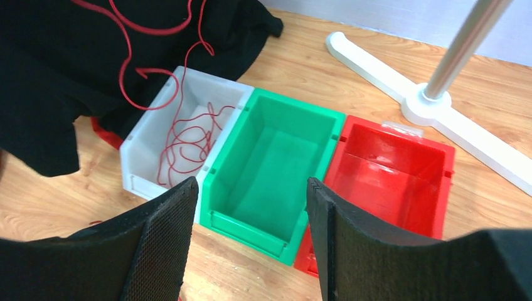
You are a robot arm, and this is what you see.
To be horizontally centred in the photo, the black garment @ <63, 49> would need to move right.
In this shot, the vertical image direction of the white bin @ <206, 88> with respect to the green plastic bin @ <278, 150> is up.
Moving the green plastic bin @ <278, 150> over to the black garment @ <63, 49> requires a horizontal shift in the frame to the left.
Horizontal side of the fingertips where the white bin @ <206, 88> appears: left
